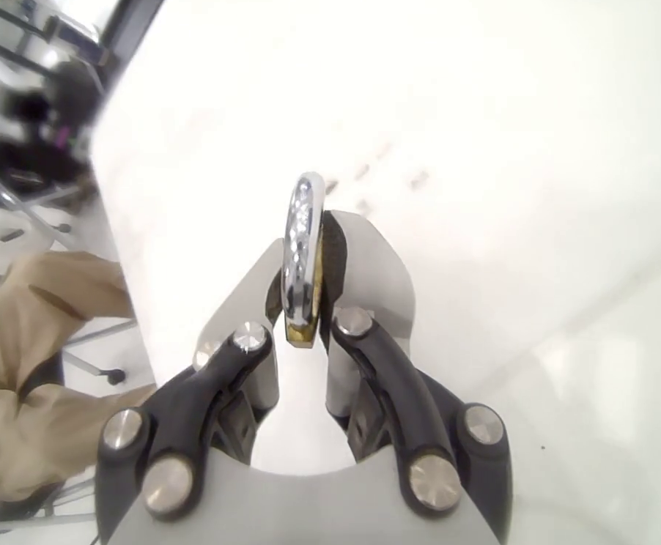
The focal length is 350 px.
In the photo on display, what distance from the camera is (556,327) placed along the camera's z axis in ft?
0.390

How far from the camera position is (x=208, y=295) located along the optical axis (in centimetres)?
22.4

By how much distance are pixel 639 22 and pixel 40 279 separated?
93.0cm

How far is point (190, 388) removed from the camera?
0.072 meters

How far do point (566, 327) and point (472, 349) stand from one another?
0.103 ft

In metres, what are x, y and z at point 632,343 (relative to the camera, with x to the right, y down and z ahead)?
(0.092, 0.022, 0.107)

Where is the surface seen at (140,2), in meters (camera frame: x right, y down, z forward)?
(-0.407, -0.578, 0.674)

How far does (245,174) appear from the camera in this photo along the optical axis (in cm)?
21.7

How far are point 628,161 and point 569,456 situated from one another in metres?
0.097

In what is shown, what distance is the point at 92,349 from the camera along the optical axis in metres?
1.306

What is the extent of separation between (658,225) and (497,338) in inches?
2.36

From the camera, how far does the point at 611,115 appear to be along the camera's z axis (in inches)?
4.47

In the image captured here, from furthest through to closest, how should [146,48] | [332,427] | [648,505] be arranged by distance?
[146,48] > [332,427] > [648,505]

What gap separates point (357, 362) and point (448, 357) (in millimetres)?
72

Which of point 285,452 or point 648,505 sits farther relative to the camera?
point 285,452

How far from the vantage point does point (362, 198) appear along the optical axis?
6.52 inches

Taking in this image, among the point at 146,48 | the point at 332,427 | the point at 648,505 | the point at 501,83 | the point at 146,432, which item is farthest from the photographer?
the point at 146,48

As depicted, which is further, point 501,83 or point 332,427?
point 332,427

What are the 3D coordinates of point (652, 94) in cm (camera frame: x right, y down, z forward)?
(10.5, -5.7, 10.7)

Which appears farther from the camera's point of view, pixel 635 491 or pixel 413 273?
pixel 413 273

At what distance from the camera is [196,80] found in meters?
0.269

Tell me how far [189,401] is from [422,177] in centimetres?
12.4

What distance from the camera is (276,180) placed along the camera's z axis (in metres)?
0.199
